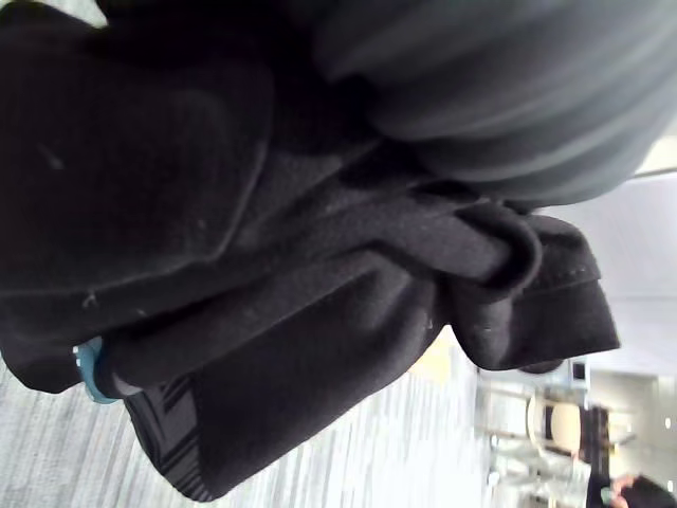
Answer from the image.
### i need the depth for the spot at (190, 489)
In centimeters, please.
Close to 13 cm.

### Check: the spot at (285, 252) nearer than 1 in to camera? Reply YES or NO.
NO

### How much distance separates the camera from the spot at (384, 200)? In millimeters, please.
It's about 67 mm away.

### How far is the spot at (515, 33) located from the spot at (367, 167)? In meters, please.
The distance is about 0.03 m.

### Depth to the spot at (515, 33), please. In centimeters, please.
Approximately 4 cm.

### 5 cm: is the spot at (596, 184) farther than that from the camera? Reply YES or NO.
YES

